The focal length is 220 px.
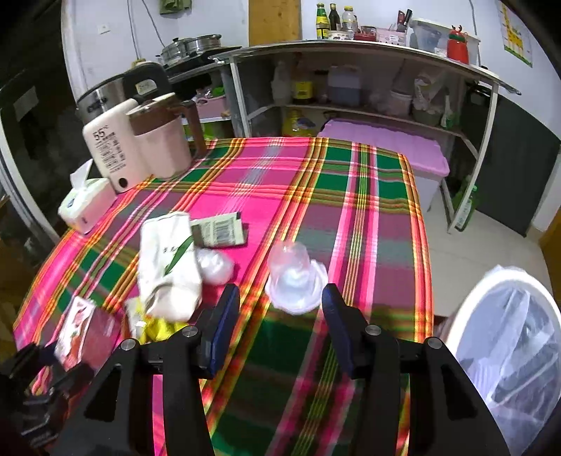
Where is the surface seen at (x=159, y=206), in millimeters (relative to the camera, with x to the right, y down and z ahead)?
(-167, -41, 267)

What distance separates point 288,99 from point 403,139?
0.601 m

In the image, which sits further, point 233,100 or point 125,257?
point 233,100

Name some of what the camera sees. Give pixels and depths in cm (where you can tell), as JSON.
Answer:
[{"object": "white bag", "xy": [168, 267], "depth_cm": 14.7}, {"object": "white trash bin", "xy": [505, 354]}, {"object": "barcode packet", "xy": [219, 229], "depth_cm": 19.5}, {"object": "clear lid", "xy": [216, 267]}, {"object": "yellow wrapper", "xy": [154, 323], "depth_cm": 13.1}, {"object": "clear cup", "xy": [295, 277]}]

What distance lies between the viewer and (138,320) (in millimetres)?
124

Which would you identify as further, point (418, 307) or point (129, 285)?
point (129, 285)

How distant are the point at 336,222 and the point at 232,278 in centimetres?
11.0

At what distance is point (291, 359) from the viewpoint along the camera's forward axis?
0.415 feet

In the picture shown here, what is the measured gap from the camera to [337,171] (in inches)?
10.42

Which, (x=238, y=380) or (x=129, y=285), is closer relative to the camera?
(x=238, y=380)

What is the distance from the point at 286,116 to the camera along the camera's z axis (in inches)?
43.65

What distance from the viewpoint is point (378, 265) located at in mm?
165

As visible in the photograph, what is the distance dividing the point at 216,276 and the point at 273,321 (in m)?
0.056

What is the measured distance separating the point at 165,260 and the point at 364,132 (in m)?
0.896

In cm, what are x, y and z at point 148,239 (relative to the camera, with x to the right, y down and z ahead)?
(-10.9, 0.3, 15.8)

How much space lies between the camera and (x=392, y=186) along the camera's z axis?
23.2 cm

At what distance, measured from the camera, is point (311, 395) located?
108 millimetres

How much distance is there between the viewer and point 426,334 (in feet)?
0.386
